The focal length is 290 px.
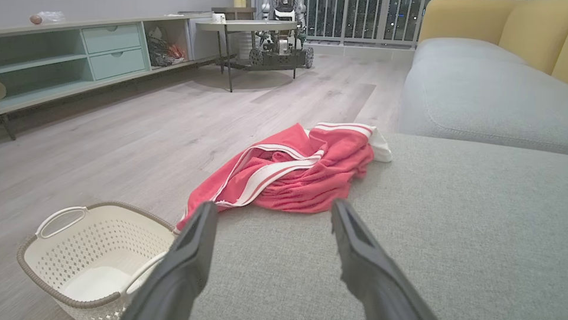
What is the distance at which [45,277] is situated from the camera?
58.3 centimetres

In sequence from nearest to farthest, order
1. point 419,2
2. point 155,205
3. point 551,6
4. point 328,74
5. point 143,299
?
1. point 143,299
2. point 155,205
3. point 551,6
4. point 328,74
5. point 419,2

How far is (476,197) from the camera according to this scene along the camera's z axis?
1.099 ft

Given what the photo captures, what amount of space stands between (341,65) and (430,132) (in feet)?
9.151

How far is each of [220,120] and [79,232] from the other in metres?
1.102

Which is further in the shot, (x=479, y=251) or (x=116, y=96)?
(x=116, y=96)

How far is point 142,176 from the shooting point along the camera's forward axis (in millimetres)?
1124

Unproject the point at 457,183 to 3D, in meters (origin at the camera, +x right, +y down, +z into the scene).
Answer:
(0.218, 0.029, 0.366)

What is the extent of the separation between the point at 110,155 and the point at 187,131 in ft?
1.325

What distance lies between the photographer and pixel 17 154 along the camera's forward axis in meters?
1.276

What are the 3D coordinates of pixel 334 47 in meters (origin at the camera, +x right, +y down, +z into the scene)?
(0.675, -1.505, 4.017)

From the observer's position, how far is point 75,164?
3.938 feet

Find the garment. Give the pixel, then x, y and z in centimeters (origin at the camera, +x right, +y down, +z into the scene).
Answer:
(290, 171), at (0.7, 1.4, 33.1)

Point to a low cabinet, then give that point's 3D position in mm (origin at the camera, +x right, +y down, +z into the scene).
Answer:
(65, 56), at (-1257, -600, 1631)

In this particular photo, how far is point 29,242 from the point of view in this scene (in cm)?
55.9

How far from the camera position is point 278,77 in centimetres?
270.9

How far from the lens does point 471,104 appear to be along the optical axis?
749 millimetres

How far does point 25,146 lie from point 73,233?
1.056 metres

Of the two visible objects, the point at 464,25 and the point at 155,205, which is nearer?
the point at 155,205
